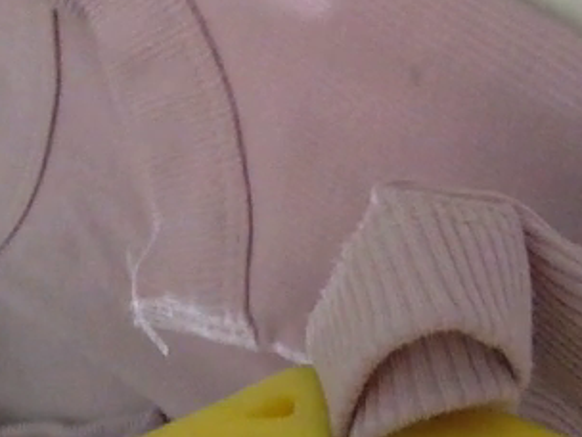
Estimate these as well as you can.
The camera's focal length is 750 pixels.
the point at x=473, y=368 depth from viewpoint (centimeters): 7.8
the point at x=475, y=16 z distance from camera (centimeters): 11.6
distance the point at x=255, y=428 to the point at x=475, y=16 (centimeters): 7.3
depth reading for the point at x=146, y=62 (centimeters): 16.2
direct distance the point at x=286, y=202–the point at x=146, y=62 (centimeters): 4.4
